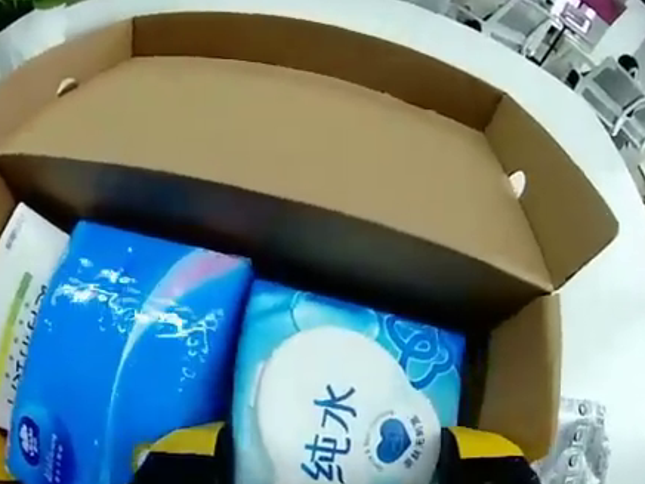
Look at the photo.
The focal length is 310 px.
please estimate depth for the wet wipes pack located at column 338, row 462
Answer in inches. Roughly is fine. Spell it out.
Three inches
What's the depth to the blue pack located at column 116, row 358, in inches? Roughly is fine. Spell it out.
Four inches
Quick check: how far is the wet wipes pack located at column 338, row 462 from the blue pack located at column 116, row 358, in inches? Roughly is fine. Spell it out.
Three inches
Range to the surface at column 472, row 240, in inches? Roughly is fine. Spell it out.
Four inches
In this picture, how far from the camera is the surface at column 512, row 310, in inches? Roughly is fine. Spell it out.
Four inches
